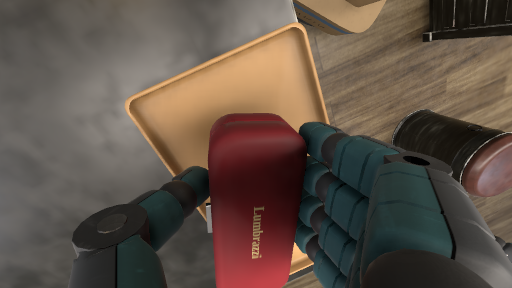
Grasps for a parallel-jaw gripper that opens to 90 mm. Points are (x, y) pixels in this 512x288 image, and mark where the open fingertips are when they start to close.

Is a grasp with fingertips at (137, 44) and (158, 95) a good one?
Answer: No

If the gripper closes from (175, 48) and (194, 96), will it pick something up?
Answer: Yes

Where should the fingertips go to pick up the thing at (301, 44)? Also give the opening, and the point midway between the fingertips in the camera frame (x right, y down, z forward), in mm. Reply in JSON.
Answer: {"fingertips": [[204, 46], [218, 75]], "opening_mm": 27, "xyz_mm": [-40, -75, 185]}

